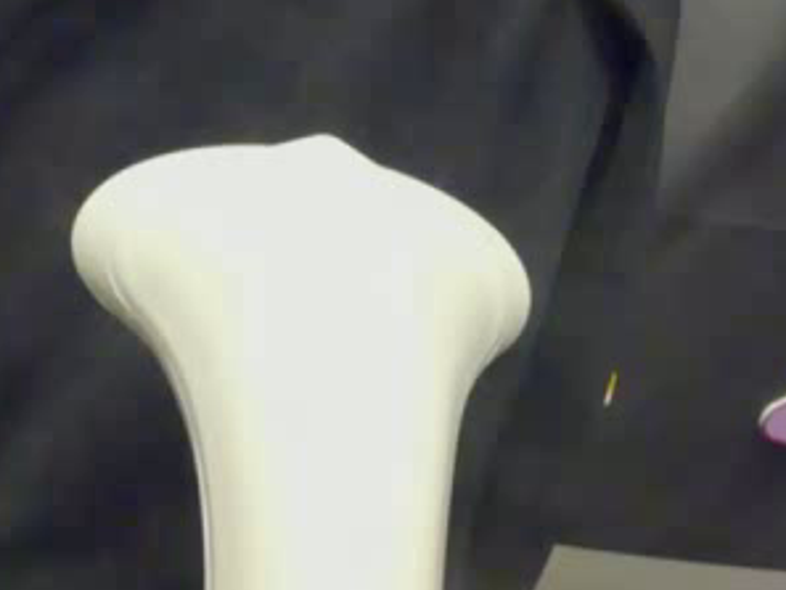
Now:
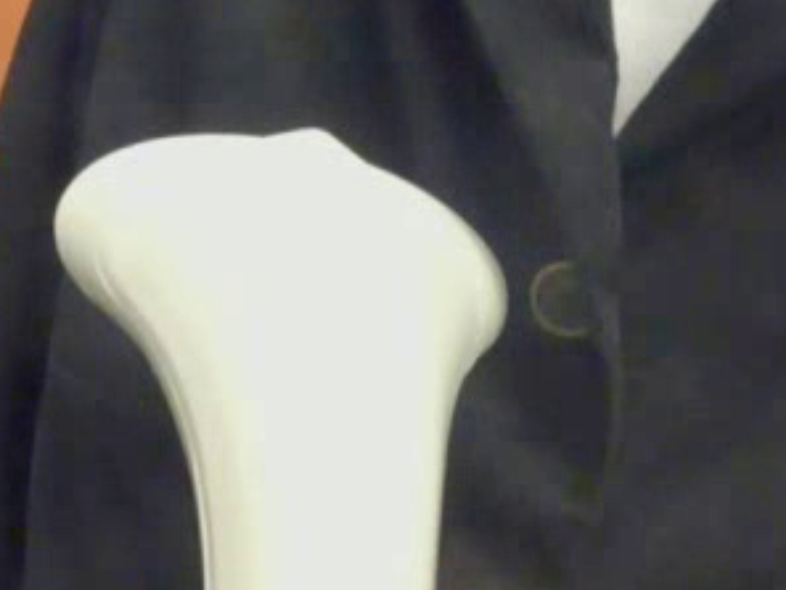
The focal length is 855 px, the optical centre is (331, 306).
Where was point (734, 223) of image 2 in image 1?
[16, 150]
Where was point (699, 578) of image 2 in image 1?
[57, 478]
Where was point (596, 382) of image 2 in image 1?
out of view
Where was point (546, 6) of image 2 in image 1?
out of view
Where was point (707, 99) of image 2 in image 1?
out of view
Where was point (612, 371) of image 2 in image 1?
out of view
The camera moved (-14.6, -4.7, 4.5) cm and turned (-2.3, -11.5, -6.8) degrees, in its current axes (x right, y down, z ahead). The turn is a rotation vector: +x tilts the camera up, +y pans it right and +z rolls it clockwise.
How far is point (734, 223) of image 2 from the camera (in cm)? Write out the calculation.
Match in image 1: (16, 150)
Lens distortion: too large to triangulate
Depth by eye ≈ 21.0 cm
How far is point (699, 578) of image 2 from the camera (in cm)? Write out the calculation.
Match in image 1: (57, 478)
Lens distortion: too large to triangulate
Depth by eye ≈ 21.9 cm
